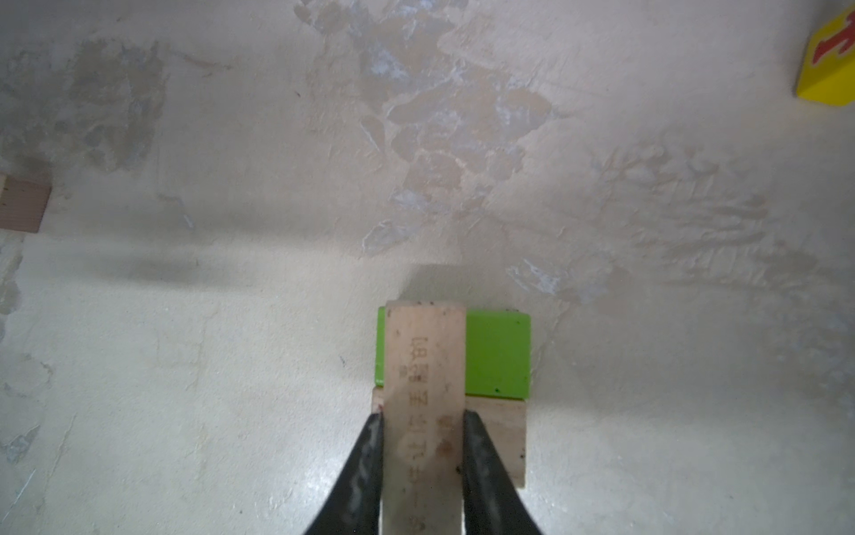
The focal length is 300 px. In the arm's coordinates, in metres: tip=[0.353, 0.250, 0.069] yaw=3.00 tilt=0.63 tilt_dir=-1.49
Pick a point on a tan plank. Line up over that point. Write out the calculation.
Tan plank: at (425, 329)
Spot straight below the gripper: (419, 435)
Gap right in the image ≈ 0.004 m
Gap up in the image ≈ 0.031 m
Image right, in the arm's axes = (cos(yaw), sin(yaw)) = (cos(3.00), sin(3.00)) = (-0.990, 0.141)
Image up, in the arm's axes = (-sin(yaw), cos(yaw)) = (-0.141, -0.990)
Move = gap right × image right + gap up × image up = 0.004 × (-0.990, 0.141) + 0.031 × (-0.141, -0.990) = (-0.008, -0.030) m
New position = tip + move = (0.353, 0.250) + (-0.008, -0.030) = (0.345, 0.220) m
Length of the move = √((-0.008)² + (-0.030)²) = 0.031 m
Lined up already (within 0.02 m)? 0.031 ≥ 0.02, so no
